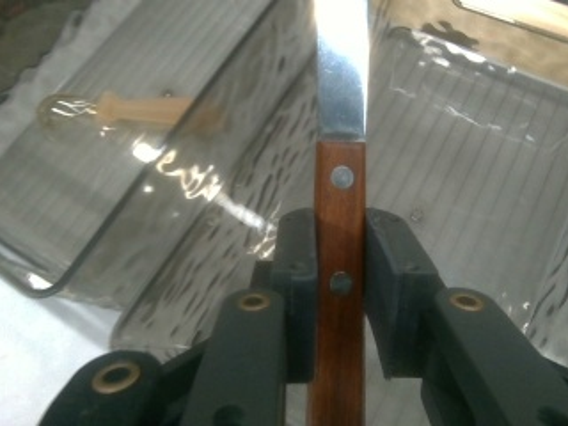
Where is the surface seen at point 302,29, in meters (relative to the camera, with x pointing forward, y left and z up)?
(0.230, -0.011, 0.110)

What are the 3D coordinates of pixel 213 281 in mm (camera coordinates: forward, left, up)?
(195, 35, -34)

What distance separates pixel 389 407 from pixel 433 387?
0.466ft

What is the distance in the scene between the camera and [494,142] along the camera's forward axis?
0.756 feet

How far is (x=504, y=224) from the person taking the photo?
213 mm

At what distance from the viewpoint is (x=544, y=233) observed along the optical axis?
0.208 metres

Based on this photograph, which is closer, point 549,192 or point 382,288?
point 382,288

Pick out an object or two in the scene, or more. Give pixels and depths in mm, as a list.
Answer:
- steel blade [341, 68]: 85 mm
- handle [339, 267]: 84 mm

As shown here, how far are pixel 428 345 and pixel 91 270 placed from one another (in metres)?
0.139

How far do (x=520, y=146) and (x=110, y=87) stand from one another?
27.5cm

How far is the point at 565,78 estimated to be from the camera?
23.5cm

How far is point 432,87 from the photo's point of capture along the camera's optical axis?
0.813 ft

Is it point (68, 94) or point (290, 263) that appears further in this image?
point (68, 94)

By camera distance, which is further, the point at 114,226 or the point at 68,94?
the point at 68,94

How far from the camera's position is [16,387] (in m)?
0.213

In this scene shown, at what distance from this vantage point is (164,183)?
0.176 m

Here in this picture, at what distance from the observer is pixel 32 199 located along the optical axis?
9.89 inches

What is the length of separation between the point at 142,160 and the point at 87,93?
7.3 centimetres
